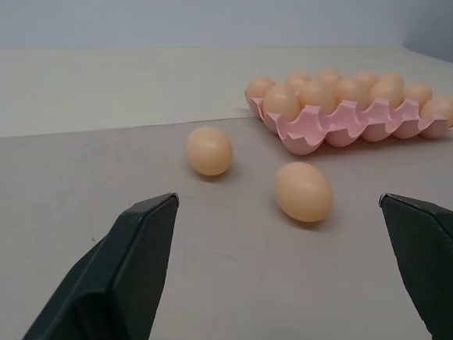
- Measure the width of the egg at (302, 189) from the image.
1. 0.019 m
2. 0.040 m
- 2
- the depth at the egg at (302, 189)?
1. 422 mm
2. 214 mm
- 2
